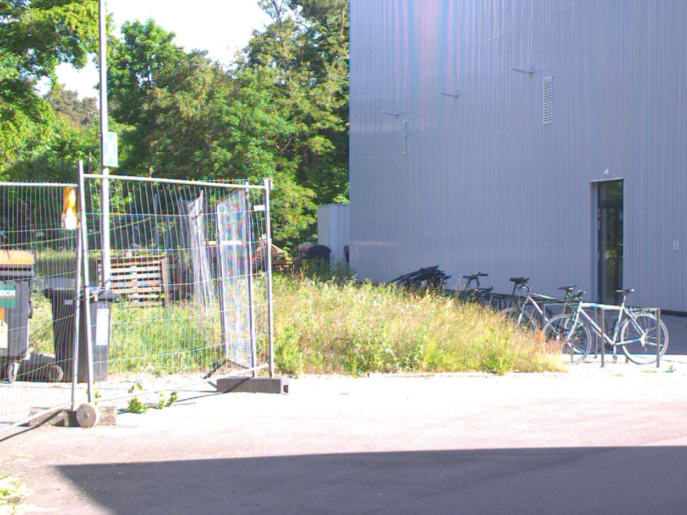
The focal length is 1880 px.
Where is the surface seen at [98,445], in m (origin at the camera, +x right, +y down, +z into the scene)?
(-1.80, 1.38, 13.89)

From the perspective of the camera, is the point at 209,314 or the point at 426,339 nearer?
the point at 426,339

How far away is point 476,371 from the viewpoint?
22.2m

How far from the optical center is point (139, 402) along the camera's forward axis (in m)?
16.9

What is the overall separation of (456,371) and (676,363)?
12.7 feet

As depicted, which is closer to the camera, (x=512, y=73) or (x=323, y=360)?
(x=323, y=360)

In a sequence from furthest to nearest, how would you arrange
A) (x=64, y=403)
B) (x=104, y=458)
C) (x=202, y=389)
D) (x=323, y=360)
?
(x=323, y=360)
(x=202, y=389)
(x=64, y=403)
(x=104, y=458)

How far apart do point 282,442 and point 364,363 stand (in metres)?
8.16

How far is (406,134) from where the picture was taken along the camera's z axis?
6582 centimetres

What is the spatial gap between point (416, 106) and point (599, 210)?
66.3 feet

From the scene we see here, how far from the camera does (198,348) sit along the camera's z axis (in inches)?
877

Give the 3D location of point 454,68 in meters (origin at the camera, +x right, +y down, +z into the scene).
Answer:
(3.46, -5.88, 59.03)

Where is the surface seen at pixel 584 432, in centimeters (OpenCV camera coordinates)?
(186, 134, 1453)

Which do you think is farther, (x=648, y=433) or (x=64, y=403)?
(x=64, y=403)

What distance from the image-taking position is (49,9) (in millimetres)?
59233

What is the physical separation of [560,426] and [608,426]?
38 centimetres

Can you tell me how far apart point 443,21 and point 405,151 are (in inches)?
264

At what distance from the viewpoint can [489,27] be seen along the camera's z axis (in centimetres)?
5475

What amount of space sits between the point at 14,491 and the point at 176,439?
296cm

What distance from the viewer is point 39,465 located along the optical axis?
42.1ft

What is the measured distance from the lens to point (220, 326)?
907 inches

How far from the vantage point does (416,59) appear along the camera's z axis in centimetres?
6440

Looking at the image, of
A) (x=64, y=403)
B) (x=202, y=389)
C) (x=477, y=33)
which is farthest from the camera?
(x=477, y=33)
